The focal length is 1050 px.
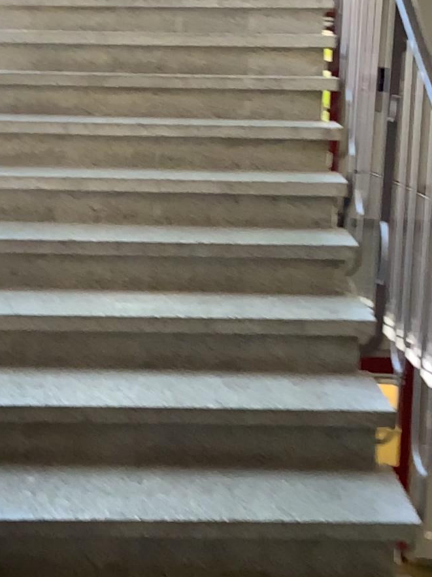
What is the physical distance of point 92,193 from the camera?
3502mm

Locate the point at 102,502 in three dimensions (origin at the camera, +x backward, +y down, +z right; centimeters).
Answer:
(-239, 49, -26)

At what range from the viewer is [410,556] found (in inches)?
93.6

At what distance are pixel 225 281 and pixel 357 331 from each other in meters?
0.43

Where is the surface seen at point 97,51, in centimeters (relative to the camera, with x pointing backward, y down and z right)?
(-427, -98, -49)

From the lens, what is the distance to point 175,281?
10.3 feet

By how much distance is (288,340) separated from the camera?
2954mm

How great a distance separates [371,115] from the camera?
11.9 feet

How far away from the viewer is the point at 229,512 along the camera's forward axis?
235 centimetres

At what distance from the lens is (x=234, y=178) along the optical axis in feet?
11.6

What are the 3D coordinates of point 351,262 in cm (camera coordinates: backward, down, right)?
(-326, -8, 42)

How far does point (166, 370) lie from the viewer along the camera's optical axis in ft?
9.25

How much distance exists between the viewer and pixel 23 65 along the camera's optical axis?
13.7 feet
